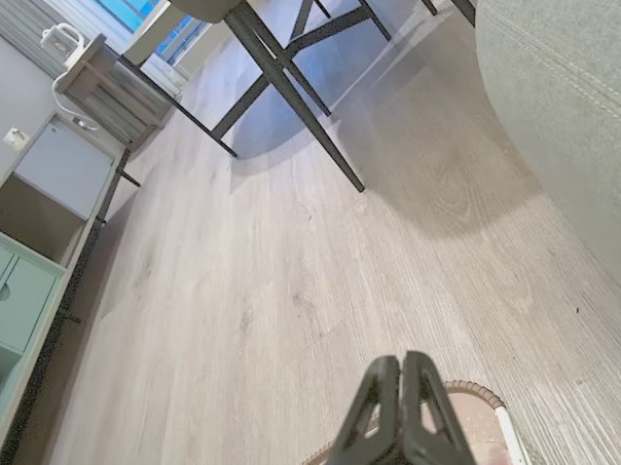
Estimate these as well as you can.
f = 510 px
How far is point (11, 76) from me, looking through this camera?
A) 3.40 meters
B) 1.85 meters
Answer: A)
Please report the distance between the lens and point (567, 309).
A) 1.20 meters
B) 2.55 meters
C) 0.57 meters
Answer: C)
In this picture, how far from the camera is point (5, 83)?
A) 3.31 meters
B) 4.70 meters
Answer: A)
